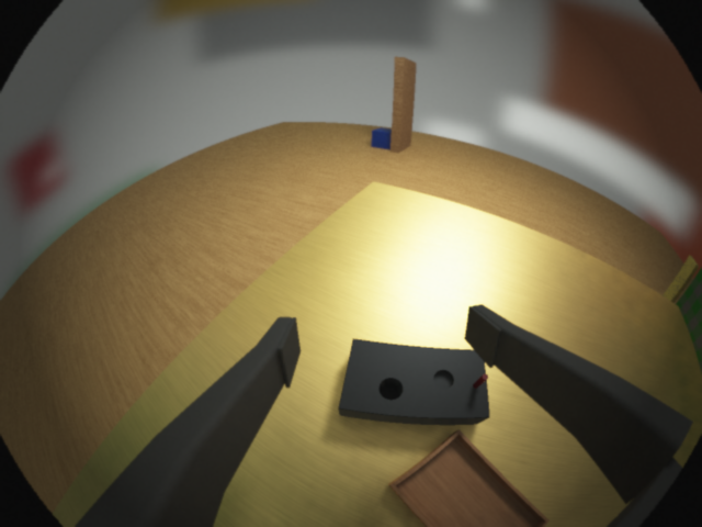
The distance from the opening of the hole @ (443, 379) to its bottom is 4 mm.
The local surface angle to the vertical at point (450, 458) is 90°.
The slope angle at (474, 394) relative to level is 0°.
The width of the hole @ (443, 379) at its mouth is 15 mm.
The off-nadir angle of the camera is 49°.
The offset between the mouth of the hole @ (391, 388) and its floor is 18 mm.
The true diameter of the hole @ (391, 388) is 16 mm.
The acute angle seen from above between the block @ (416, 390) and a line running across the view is 10°.
